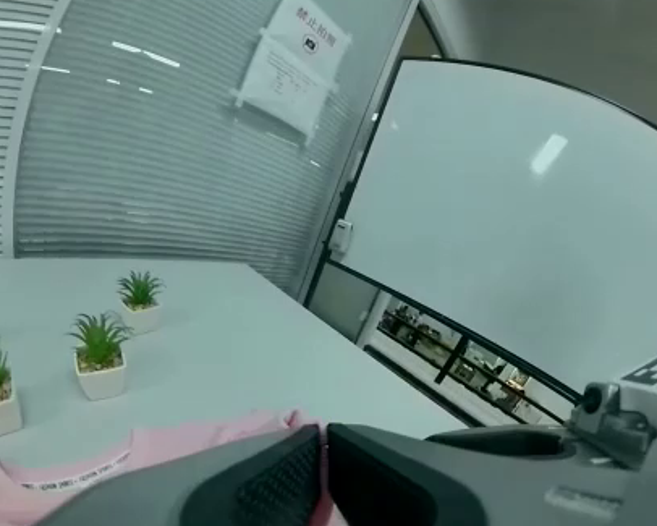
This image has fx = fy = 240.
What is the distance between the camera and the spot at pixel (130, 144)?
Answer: Maybe 51 cm.
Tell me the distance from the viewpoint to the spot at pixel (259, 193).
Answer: The camera is 86 cm from the spot at pixel (259, 193).
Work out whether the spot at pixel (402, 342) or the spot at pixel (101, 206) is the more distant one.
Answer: Farther: the spot at pixel (402, 342)
